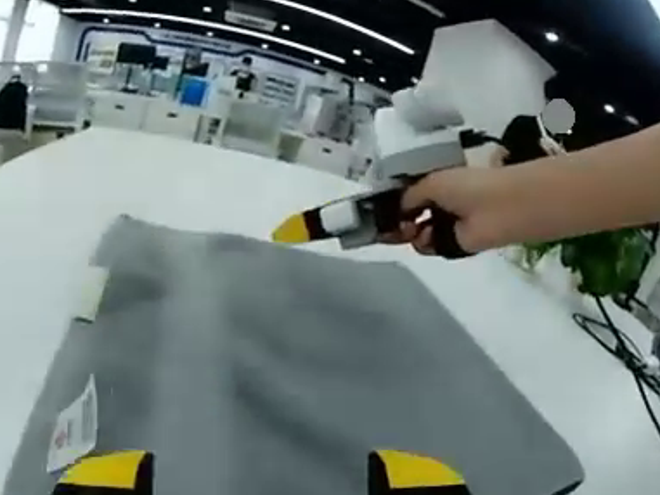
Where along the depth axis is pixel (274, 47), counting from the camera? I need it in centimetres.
525.9 centimetres.
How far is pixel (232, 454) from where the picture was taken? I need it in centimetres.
15.2 centimetres.
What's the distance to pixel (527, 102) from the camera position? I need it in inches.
120.3 inches.
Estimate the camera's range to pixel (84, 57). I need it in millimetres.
4721 millimetres.
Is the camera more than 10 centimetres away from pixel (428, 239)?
Yes.
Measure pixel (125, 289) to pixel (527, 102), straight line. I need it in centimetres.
383.6 centimetres.
